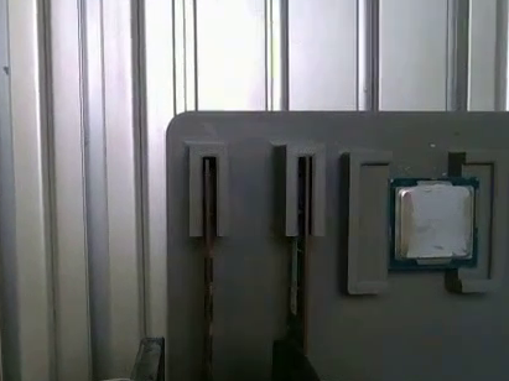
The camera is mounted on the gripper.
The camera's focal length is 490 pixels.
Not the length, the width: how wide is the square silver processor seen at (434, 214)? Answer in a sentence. The square silver processor seen at (434, 214) is roughly 3.2 cm across.
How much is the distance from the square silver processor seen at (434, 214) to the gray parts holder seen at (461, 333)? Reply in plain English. Straight-line distance, the square silver processor seen at (434, 214) to the gray parts holder seen at (461, 333): 5.7 cm.
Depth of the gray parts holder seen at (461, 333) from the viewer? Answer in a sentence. The gray parts holder seen at (461, 333) has a depth from the camera of 20.9 cm.
